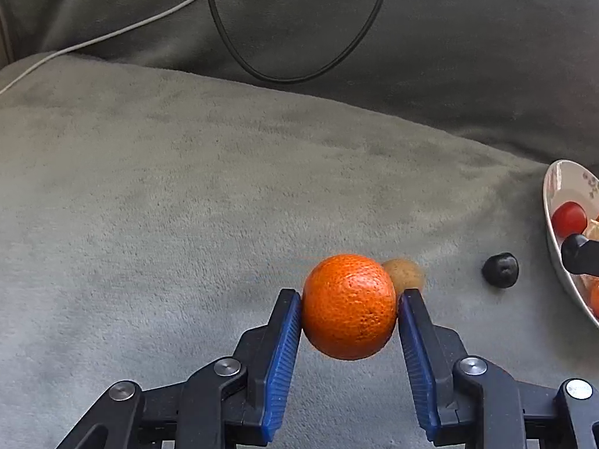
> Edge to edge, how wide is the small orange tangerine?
The breadth of the small orange tangerine is about 2.9cm.
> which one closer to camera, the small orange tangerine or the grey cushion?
Checking the small orange tangerine against the grey cushion, the one with less depth is the small orange tangerine.
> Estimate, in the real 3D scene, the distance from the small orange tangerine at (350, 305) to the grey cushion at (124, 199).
The small orange tangerine and the grey cushion are 13.4cm apart.
